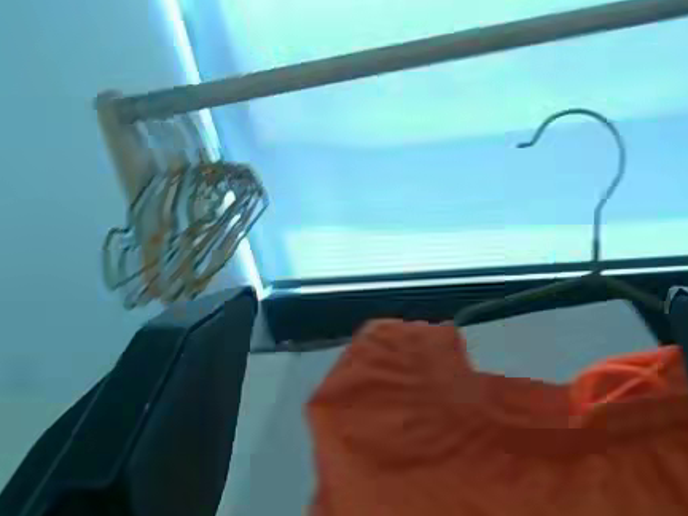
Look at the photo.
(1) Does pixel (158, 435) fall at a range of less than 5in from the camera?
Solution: Yes.
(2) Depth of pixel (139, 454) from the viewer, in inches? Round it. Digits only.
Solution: 3
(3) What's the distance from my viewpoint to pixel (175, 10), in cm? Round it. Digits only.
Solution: 116
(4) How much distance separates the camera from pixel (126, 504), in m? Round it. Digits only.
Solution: 0.06
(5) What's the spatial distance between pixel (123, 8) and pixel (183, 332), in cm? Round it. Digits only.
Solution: 107
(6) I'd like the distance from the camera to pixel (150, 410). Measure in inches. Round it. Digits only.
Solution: 3
